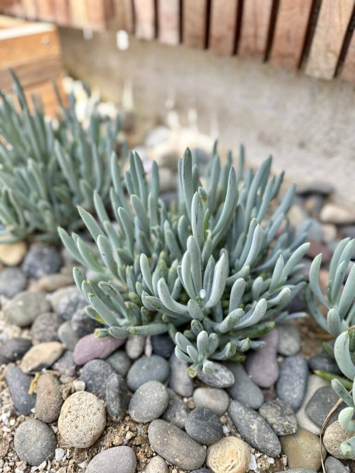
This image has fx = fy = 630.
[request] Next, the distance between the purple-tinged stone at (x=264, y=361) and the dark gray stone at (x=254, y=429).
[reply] 0.081 m
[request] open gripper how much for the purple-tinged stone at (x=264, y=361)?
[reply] 0.035 m
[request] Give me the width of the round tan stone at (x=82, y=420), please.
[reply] 0.046 m
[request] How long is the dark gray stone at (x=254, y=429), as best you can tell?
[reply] 0.071 m
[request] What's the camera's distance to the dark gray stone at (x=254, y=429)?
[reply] 0.631 m
